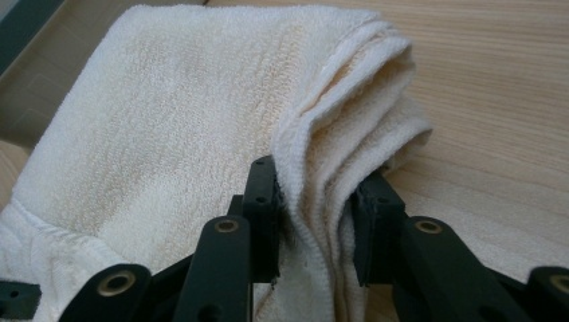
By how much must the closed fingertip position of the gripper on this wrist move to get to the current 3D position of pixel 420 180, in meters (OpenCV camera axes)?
(0.045, 0.001, 0.003)

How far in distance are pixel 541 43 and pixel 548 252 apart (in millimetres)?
84

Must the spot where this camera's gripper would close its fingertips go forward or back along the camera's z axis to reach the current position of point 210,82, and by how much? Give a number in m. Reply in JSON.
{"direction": "back", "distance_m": 0.018}

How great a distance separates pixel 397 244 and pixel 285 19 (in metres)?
0.070

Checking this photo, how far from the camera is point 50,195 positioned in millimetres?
114

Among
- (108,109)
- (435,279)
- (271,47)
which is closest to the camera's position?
(435,279)

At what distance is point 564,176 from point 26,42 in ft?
0.866

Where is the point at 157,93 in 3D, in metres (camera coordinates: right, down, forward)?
(-0.044, -0.023, 0.101)

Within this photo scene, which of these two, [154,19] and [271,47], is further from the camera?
[154,19]

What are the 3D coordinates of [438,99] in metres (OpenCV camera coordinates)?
(0.067, -0.026, 0.126)

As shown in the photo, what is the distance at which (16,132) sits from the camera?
18.5 centimetres

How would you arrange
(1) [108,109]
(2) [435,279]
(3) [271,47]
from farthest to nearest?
(1) [108,109] > (3) [271,47] > (2) [435,279]

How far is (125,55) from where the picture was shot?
0.112 m

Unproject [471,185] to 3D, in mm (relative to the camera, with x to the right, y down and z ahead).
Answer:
(69, 9, 107)

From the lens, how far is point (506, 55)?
0.121m

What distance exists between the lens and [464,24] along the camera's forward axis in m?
0.136

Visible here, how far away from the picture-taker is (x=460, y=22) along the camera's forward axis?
0.450ft

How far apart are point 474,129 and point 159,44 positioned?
0.124m

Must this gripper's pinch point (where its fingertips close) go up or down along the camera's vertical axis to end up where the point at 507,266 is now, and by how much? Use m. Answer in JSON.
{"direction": "down", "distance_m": 0.027}

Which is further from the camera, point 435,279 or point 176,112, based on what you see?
point 176,112

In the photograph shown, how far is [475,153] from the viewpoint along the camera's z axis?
4.36 inches

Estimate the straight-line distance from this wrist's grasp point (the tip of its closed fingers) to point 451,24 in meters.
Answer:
0.105

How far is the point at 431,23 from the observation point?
144mm

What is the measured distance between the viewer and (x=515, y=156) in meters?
0.105

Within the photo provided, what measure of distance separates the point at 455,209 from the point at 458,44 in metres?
0.078

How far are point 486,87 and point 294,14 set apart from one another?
0.088m

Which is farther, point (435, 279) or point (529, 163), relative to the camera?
point (529, 163)
